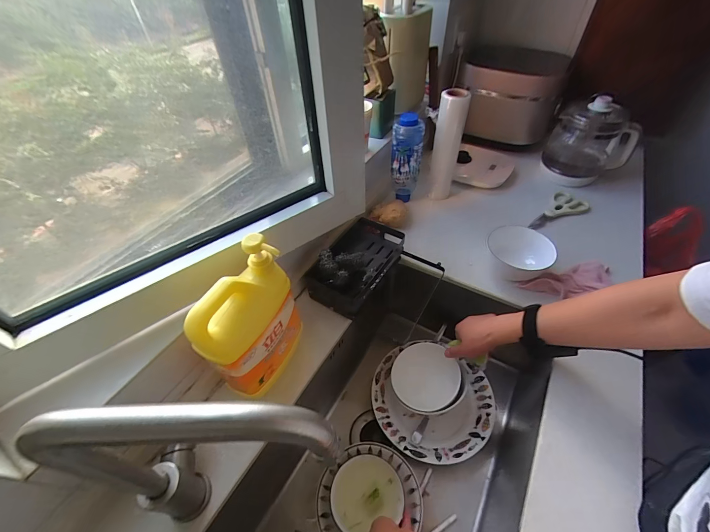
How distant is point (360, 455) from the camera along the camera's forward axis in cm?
57.5

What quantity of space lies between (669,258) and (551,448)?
25.88 inches

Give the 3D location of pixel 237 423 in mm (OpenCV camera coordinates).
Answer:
(-72, 96, 191)

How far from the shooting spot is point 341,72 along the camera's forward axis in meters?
0.661

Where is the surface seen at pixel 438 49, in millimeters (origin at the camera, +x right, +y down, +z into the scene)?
(224, -579, 838)

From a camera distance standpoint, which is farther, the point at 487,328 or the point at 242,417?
the point at 487,328

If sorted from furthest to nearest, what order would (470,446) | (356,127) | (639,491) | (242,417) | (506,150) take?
(506,150) > (356,127) > (470,446) > (639,491) > (242,417)

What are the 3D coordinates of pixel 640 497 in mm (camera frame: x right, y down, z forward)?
(352, 286, 386)

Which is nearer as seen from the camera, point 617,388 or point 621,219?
point 617,388

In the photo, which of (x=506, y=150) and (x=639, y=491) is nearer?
(x=639, y=491)

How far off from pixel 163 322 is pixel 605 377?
0.637 metres

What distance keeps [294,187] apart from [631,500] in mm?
716

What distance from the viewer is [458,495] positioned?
1.924 ft

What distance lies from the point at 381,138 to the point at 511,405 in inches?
27.85

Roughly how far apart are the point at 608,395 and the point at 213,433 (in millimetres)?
524

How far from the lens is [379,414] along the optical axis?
2.152 feet

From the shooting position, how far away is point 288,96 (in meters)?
0.674

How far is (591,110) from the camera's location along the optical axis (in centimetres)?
78.3

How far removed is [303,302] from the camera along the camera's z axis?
24.25 inches

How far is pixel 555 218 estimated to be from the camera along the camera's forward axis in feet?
2.484

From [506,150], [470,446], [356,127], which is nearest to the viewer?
[470,446]

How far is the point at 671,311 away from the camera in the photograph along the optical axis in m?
0.338

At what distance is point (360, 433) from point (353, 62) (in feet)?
2.506
